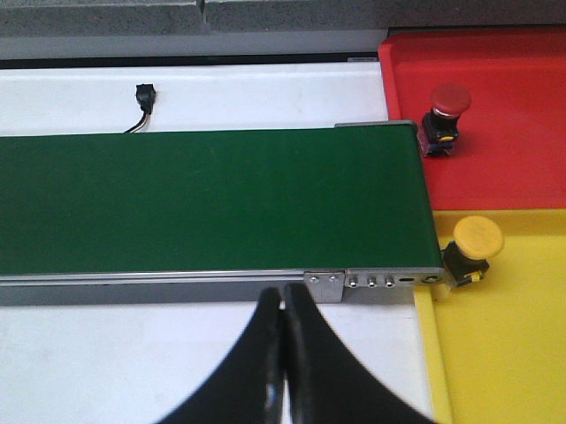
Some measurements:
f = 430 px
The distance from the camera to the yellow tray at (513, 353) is 36.5 centimeters.
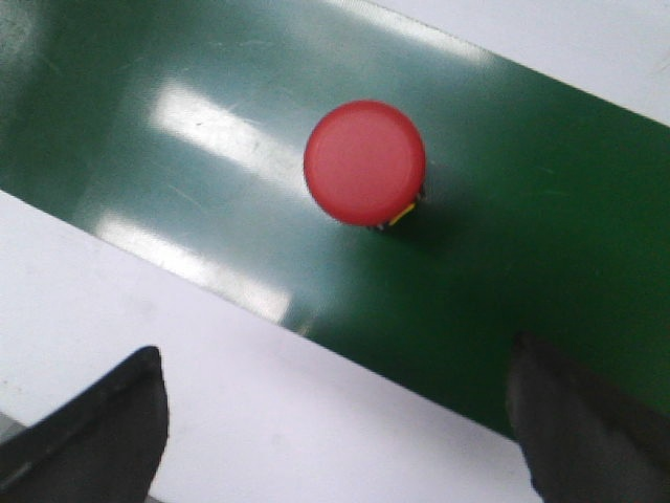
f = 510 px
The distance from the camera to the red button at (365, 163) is 12.3 centimeters.
